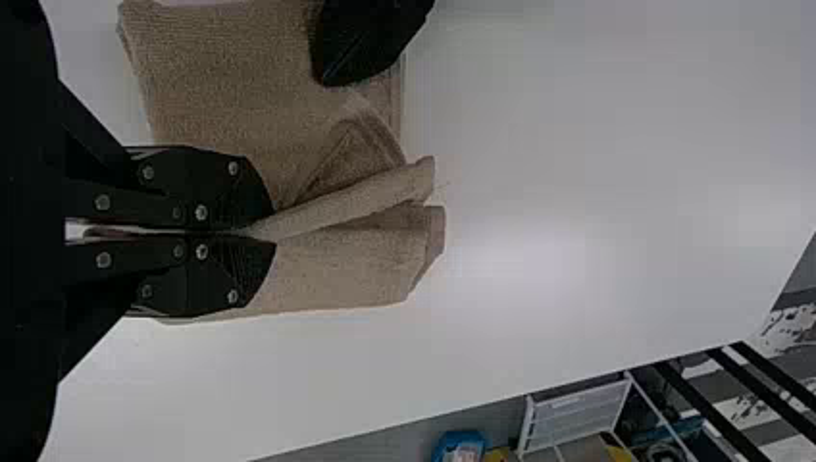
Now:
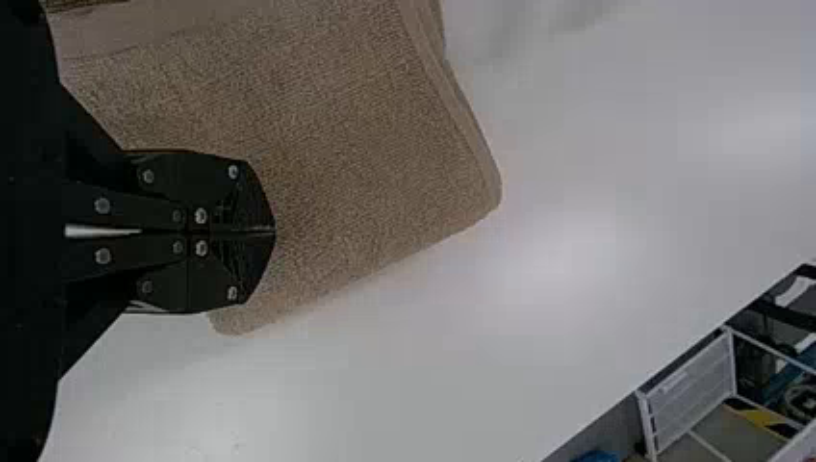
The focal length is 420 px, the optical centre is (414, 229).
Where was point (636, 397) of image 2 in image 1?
[526, 402]
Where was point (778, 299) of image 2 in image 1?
[686, 370]
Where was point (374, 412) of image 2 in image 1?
[248, 350]
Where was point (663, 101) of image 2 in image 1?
[579, 202]
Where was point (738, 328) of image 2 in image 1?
[639, 380]
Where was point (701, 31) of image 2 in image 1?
[636, 159]
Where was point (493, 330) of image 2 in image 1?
[367, 324]
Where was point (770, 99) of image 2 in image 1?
[678, 230]
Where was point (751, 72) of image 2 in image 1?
[669, 204]
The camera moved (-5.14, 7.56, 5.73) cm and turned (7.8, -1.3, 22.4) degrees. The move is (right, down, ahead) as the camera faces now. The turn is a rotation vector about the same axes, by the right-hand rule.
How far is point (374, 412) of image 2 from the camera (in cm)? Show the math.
Match in image 1: (248, 350)
Lens distortion: small
Corrected for the turn = (248, 350) rotated by (-7.8, 1.3, -22.4) degrees = (322, 469)
Shift in y = 469 − 412 = 57 px
Pixels from centre = 469 − 229 = 240 px
Depth = (focal length × move down − pixels from centre × move ahead) / shift = (420 × 7.56 − 240 × 5.73) / 57 = (3175.2 − 1375.2) / 57 = 1800 / 57 = 31.6 cm
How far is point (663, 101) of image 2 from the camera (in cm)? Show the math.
Match in image 1: (579, 202)
Lens distortion: small
Corrected for the turn = (579, 202) rotated by (-7.8, 1.3, -22.4) degrees = (576, 195)
Shift in y = 195 − 101 = 94 px
Pixels from centre = 195 − 229 = -34 px
Depth = (focal length × move down − pixels from centre × move ahead) / shift = (420 × 7.56 − (-34) × 5.73) / 94 = (3175.2 − (-194.82)) / 94 = 3370.02 / 94 = 35.9 cm
